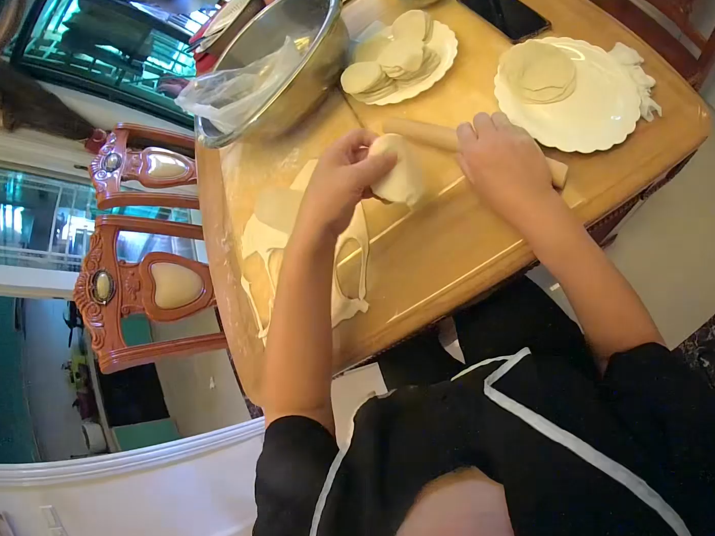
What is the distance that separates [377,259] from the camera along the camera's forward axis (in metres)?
0.39

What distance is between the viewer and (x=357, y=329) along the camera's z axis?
0.40 meters

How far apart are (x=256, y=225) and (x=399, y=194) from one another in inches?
12.99

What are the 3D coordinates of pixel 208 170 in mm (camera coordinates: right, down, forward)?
(-378, -243, 695)

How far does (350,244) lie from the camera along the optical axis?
419 mm

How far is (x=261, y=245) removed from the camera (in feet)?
1.74

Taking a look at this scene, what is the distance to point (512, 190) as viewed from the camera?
0.876 feet

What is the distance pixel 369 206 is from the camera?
0.41 metres

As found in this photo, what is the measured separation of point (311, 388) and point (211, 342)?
17.91 inches

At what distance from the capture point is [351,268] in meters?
0.41

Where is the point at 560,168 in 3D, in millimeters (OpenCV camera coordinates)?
(203, -105, 258)

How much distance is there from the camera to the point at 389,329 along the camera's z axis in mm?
381

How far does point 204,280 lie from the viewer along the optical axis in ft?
3.00

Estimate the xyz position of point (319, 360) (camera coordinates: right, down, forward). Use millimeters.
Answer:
(-44, 100, 331)
